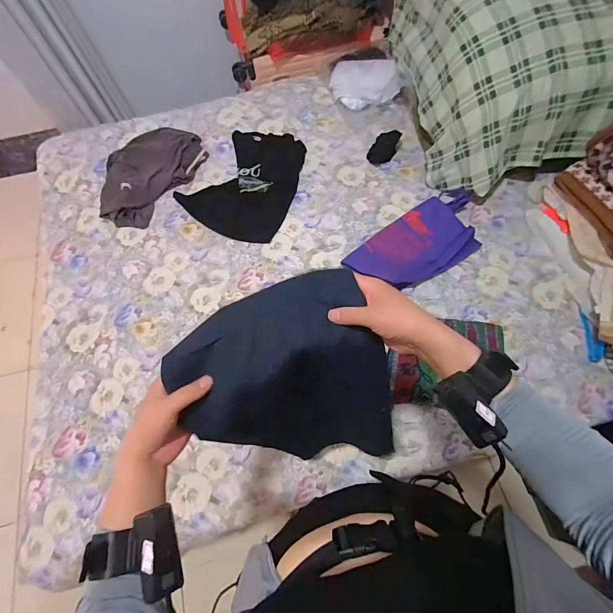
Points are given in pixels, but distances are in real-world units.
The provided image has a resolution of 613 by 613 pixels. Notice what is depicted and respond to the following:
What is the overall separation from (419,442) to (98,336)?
97.3cm

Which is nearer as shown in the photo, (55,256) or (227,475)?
(227,475)

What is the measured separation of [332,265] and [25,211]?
167.7 cm

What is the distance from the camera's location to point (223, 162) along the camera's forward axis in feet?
4.138

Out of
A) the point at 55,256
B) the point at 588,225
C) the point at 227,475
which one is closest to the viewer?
the point at 227,475

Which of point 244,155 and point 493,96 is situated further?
point 244,155

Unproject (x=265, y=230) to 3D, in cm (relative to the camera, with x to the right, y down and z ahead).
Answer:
(-13.8, -25.6, 114.3)

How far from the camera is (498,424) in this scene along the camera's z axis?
31.5 centimetres

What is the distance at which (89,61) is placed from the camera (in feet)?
4.804

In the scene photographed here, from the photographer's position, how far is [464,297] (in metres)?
1.039

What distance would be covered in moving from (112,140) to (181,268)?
0.666 meters

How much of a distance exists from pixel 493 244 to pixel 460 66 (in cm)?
53.6

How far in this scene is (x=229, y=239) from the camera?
3.759 ft

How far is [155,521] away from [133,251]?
1.010 m

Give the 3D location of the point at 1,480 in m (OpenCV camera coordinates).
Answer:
(-1.232, 0.704, 1.379)

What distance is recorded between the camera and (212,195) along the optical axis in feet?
3.968

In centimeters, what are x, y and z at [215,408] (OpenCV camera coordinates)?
(-10.7, 12.0, 40.1)

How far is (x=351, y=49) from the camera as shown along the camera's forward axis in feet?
4.573

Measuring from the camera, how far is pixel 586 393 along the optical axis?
947mm

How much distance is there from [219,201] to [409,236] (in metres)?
0.664

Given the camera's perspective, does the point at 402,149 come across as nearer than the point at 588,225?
No

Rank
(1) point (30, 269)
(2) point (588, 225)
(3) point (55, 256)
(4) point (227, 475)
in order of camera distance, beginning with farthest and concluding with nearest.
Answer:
1. (1) point (30, 269)
2. (3) point (55, 256)
3. (2) point (588, 225)
4. (4) point (227, 475)

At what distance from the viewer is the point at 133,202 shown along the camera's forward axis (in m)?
1.184
